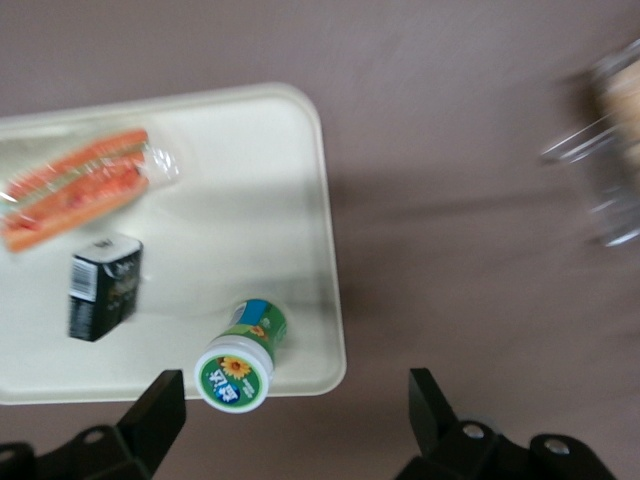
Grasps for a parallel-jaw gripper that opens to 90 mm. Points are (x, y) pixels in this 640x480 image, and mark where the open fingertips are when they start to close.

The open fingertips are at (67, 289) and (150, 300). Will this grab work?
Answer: Yes

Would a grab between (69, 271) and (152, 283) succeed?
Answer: Yes

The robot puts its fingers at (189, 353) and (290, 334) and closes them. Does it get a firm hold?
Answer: Yes

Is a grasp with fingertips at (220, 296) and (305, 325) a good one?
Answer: No

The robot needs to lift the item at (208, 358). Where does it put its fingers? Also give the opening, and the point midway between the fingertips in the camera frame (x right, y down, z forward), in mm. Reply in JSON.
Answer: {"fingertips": [[197, 335], [287, 377]], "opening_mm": 75, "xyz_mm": [-61, 87, 288]}

